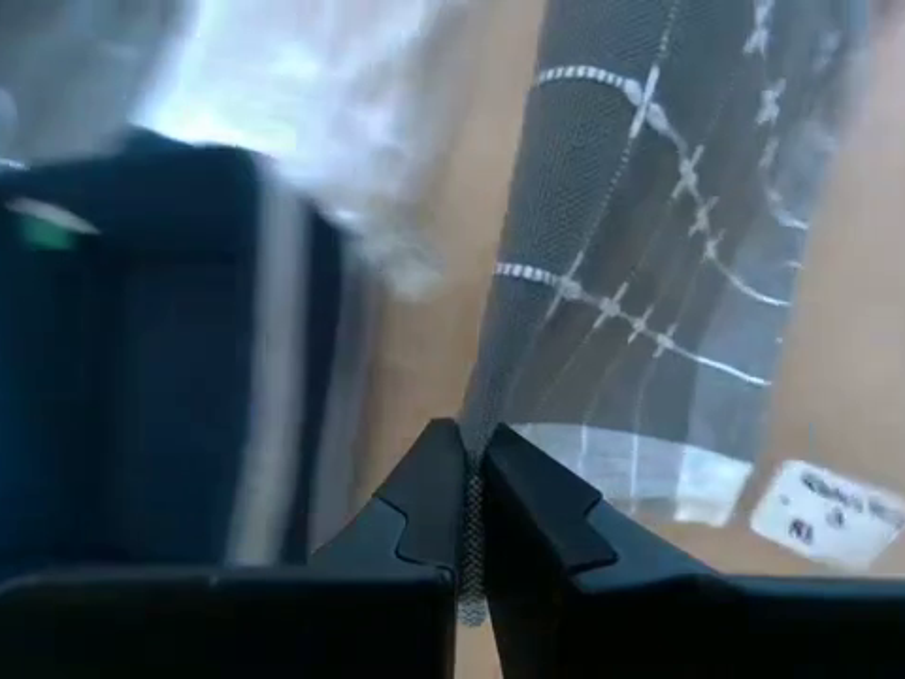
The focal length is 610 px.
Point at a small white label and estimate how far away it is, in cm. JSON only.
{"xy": [832, 517], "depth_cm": 25.2}
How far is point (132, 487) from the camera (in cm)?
45.2
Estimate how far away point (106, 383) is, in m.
0.469
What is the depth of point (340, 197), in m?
0.371
